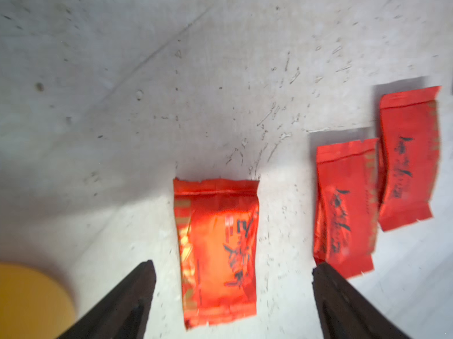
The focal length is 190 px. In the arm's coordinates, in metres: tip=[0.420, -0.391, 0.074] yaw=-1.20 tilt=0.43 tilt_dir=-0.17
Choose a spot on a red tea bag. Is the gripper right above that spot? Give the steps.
Red tea bag: at (407, 109)
Going straight down, the gripper lands at: (224, 240)
Offset right in the image: about 0.146 m
Offset up in the image: about 0.084 m
Image right, in the arm's axes = (cos(yaw), sin(yaw)) = (cos(-1.20), sin(-1.20)) = (0.362, -0.932)
Image up, in the arm's axes = (-sin(yaw), cos(yaw)) = (0.932, 0.362)
Move = offset right * image right + offset up * image up = 0.146 * (0.362, -0.932) + 0.084 * (0.932, 0.362) = (0.131, -0.106) m
Target = tip + move = (0.420, -0.391) + (0.131, -0.106) = (0.551, -0.497) m
Distance to move = sqrt(0.131^2 + (-0.106)^2) = 0.169 m
Lined up (within 0.02 m)? 0.169 >= 0.02, so no
